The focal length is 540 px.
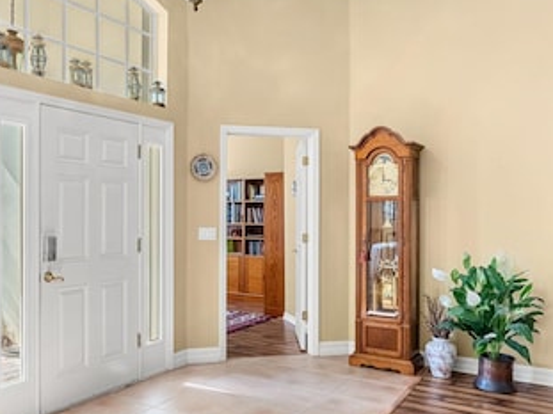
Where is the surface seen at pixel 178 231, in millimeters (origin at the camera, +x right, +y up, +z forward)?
(-861, -221, 4597)

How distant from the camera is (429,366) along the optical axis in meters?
4.63

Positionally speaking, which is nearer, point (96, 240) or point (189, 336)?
point (96, 240)

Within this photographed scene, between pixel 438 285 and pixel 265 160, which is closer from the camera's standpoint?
pixel 438 285

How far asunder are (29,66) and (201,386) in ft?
8.67

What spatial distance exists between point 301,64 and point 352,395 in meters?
2.97

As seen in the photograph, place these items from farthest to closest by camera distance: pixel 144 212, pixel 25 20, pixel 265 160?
pixel 265 160 > pixel 144 212 > pixel 25 20

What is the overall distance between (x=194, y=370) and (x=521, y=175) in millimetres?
3155

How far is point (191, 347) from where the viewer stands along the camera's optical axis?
186 inches

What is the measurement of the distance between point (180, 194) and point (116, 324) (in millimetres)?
1245

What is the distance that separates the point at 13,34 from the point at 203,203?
2072 millimetres

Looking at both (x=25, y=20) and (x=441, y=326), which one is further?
(x=441, y=326)

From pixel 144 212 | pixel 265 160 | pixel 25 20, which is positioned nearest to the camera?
pixel 25 20

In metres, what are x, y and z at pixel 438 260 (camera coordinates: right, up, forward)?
(1.41, -0.48, 4.83)

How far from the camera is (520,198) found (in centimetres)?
451

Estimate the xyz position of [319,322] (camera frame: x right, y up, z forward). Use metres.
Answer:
(0.39, -1.11, 5.11)

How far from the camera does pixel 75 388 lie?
142 inches

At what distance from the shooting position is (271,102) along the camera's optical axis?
16.4 feet

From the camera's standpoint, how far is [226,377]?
436 cm

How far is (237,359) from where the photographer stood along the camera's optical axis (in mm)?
4925

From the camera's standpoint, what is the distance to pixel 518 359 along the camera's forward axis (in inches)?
176

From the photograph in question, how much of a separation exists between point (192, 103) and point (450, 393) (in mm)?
3170

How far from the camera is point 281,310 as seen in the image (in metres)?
7.08
